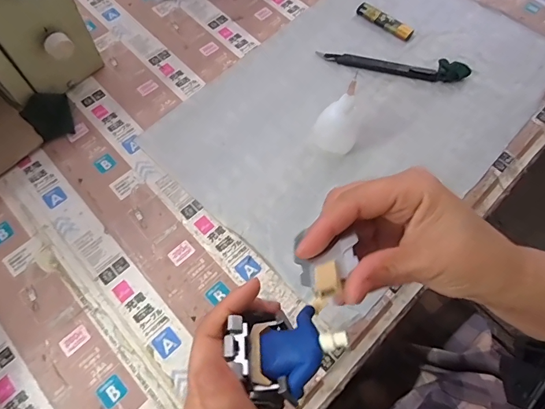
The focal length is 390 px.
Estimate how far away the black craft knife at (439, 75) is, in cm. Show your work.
Edge pixels: (327, 61), (471, 69)
Actual size parallel to the image plane ≈ 17.9 cm
Size in pixels = √((471 - 327)² + (69 - 61)²) = 144 px
Depth = focal length × actual size / size in pixels = 390 × 17.9 / 144 = 48.5 cm
